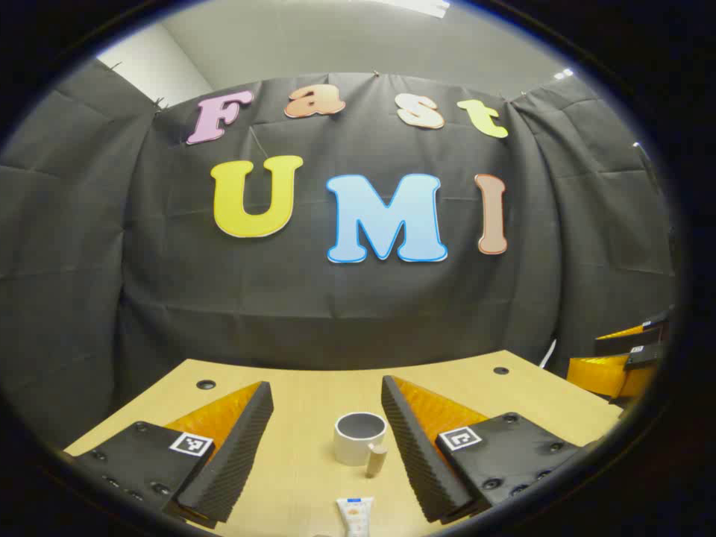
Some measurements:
(1) When you look at this photo, can you tell me which of the two, the point at x=160, y=219 or the desk at x=308, y=395, is positioned farther away from the camera that took it?
[A] the point at x=160, y=219
[B] the desk at x=308, y=395
Solution: [A] the point at x=160, y=219
(2) What's the depth of the point at x=371, y=201 in this frame?
[A] 0.62 m
[B] 0.98 m
Solution: [A] 0.62 m
(3) What's the z-distance of the point at x=303, y=346 from the camera?
[A] 0.43 m
[B] 0.87 m
[C] 0.61 m
Solution: [C] 0.61 m
(4) Any idea how far the desk at x=308, y=395 is from the point at x=191, y=315?
[A] 1.22 m
[B] 0.44 m
[C] 0.73 m
Solution: [B] 0.44 m
(5) What depth does the camera see the point at x=191, y=315 at?
[A] 0.57 m
[B] 1.04 m
Solution: [A] 0.57 m
(6) is the point at x=202, y=268 further away than 0.2 m from cam
[A] No
[B] Yes
Solution: [B] Yes
(7) Checking: how far is the point at x=285, y=239 from my camera right now?
[A] 0.61 m
[B] 1.25 m
Solution: [A] 0.61 m
(8) Camera distance of the point at x=511, y=247?
[A] 0.70 m
[B] 0.49 m
Solution: [A] 0.70 m
